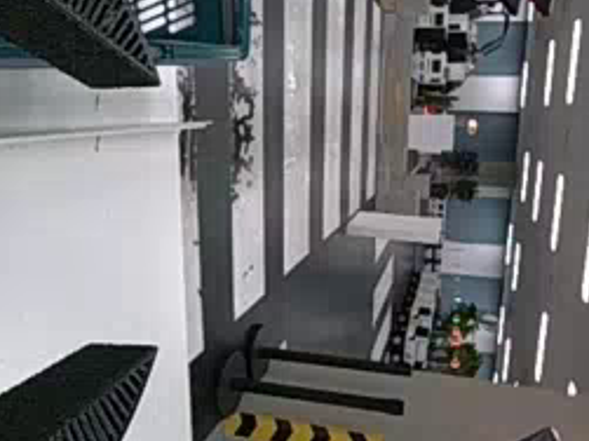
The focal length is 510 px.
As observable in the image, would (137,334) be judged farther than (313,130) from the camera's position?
No

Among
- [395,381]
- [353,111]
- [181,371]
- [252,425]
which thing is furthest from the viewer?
[353,111]

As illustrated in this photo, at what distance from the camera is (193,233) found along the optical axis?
2190 mm

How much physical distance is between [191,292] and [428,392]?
1532mm

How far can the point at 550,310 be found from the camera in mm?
7796

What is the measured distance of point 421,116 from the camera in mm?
8379

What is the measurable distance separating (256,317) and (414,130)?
632.9 centimetres

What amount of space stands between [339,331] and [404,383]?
6.905 feet

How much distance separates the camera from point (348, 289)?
5.313 metres

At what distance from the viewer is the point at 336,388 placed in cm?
295.3

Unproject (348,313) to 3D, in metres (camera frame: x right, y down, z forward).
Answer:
(0.584, 0.988, 5.407)

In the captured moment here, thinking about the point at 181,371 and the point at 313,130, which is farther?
the point at 313,130

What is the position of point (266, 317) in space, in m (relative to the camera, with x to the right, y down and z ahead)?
(-0.161, 0.582, 3.074)

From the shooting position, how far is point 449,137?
28.069ft

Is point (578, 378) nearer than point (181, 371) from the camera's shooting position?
No

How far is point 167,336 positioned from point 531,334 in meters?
9.842

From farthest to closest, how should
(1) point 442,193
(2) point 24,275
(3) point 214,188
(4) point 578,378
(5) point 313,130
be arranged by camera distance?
(1) point 442,193
(4) point 578,378
(5) point 313,130
(3) point 214,188
(2) point 24,275

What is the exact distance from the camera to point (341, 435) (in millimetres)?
2440

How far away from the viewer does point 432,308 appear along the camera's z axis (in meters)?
10.467

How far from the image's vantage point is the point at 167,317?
62.4 centimetres

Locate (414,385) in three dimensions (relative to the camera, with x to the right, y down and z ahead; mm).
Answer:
(705, 972, 2940)

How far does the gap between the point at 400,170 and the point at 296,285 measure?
175.64 inches

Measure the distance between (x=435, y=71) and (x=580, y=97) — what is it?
2.488 metres
